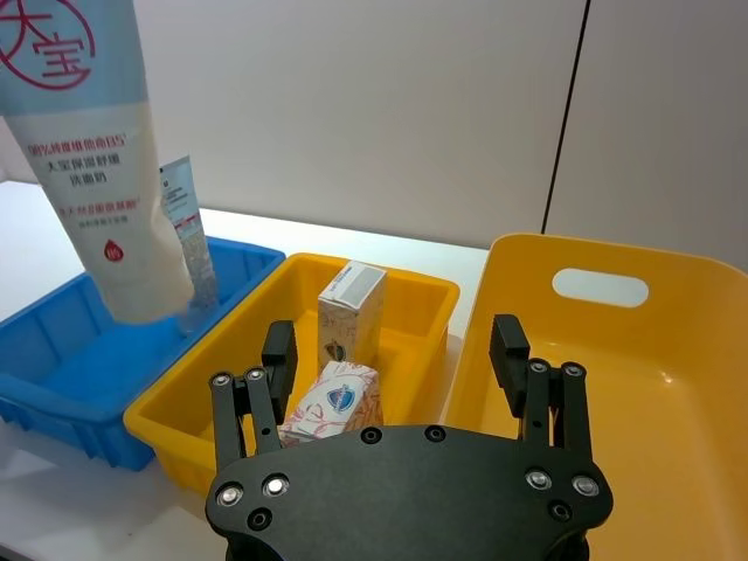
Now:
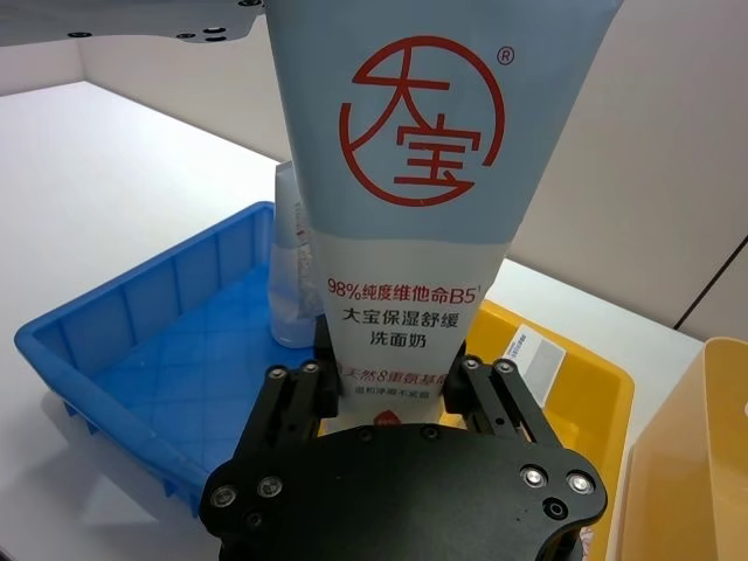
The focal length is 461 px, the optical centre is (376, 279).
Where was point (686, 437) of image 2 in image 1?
[478, 310]
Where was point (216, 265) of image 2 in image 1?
hidden
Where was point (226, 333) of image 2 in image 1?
[138, 340]
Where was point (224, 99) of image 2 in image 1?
hidden
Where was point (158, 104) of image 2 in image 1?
hidden
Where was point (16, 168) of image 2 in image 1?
out of view
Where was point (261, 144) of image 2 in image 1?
hidden
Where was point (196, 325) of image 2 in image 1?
[113, 339]
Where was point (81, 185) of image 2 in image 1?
[7, 260]
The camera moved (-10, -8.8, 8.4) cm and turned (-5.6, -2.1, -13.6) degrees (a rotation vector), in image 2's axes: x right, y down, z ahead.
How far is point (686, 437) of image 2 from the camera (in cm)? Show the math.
Same point in image 1: (478, 310)
Lens distortion: small
Corrected for the turn = (478, 310) rotated by (5.6, 2.1, 13.6) degrees = (490, 291)
Parallax in x = 490 − 686 = -196 px
Pixels from centre = 490 − 376 = 114 px
Depth = (focal length × move right − pixels from centre × move ahead) ÷ parallax = (461 × (-10) − 114 × 8.4) ÷ (-196) = (-4610 − 957.6) ÷ (-196) = -5567.6 ÷ (-196) = 28.4 cm
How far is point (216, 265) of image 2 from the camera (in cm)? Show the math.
Same point in image 1: hidden, so can't triangulate
Depth ≈ 41.7 cm
